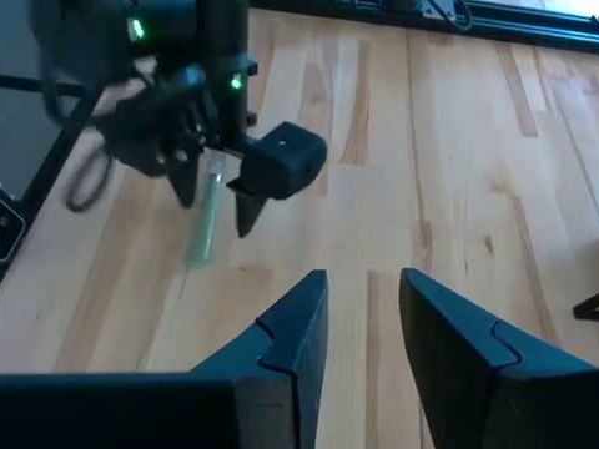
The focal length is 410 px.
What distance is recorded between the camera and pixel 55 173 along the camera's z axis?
43.0 cm

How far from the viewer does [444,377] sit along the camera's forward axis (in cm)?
7.3

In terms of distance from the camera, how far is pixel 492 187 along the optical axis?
17.49 inches

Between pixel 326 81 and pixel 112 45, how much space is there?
0.348 meters

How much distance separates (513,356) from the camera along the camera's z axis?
0.059m

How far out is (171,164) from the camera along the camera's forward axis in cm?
27.5

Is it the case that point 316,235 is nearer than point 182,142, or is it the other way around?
point 182,142

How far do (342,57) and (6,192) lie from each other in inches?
16.41

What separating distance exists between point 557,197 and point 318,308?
0.464 metres

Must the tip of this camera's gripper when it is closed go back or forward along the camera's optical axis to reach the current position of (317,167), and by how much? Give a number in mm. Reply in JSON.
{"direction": "forward", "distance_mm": 194}

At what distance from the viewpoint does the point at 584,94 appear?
539 mm

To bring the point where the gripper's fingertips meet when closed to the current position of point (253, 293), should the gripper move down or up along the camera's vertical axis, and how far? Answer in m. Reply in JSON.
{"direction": "down", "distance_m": 0.044}

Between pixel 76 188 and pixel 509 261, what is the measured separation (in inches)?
17.31

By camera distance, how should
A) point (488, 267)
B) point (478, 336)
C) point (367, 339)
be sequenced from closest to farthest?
1. point (478, 336)
2. point (367, 339)
3. point (488, 267)

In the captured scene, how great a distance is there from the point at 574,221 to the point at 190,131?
409 millimetres

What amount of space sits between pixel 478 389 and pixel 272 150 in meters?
0.246

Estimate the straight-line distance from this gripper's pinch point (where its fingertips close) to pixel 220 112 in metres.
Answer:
0.228

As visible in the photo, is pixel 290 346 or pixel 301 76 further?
pixel 301 76

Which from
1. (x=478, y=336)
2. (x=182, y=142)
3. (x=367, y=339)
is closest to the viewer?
(x=478, y=336)

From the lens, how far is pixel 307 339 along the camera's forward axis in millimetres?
71

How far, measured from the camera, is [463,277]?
385mm

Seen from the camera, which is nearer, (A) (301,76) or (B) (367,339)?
(B) (367,339)

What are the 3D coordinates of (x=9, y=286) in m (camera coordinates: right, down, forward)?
(-0.246, 0.053, 0.366)

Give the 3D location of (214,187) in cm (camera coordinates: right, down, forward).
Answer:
(-8.7, -3.8, 42.8)

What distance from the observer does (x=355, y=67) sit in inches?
21.38

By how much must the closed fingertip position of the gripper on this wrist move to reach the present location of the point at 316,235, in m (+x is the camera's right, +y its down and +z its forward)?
(-0.002, -0.007, 0.296)

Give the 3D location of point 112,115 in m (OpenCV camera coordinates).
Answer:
(-0.117, -0.069, 0.266)
